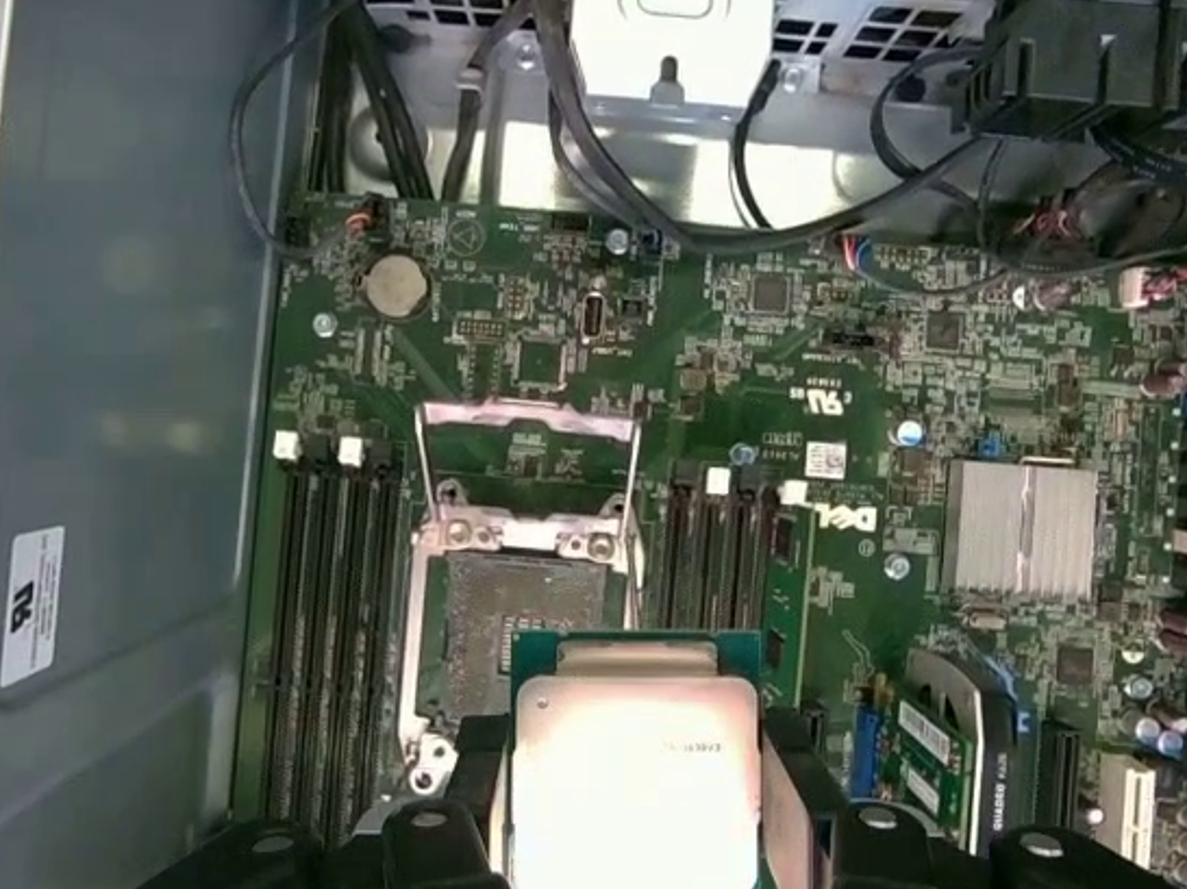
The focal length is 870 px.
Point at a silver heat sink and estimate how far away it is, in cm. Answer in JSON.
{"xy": [1025, 527], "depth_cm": 27.3}
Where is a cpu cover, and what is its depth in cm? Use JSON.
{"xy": [529, 418], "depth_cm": 28.4}
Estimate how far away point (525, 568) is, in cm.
28.0
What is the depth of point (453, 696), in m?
0.279
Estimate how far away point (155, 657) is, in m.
0.227
